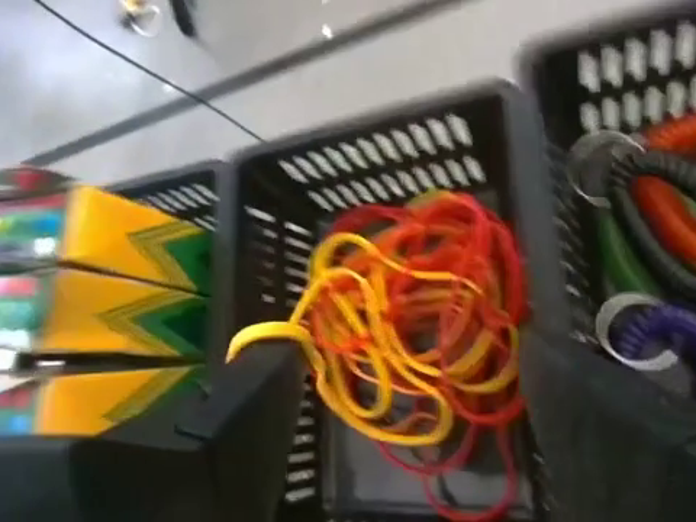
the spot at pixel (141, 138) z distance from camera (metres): 1.9
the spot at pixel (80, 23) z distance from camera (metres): 2.4
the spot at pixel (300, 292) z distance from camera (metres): 0.2
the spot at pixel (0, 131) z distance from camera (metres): 2.4
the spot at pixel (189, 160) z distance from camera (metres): 1.8
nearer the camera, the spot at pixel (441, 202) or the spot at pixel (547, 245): spot at pixel (547, 245)
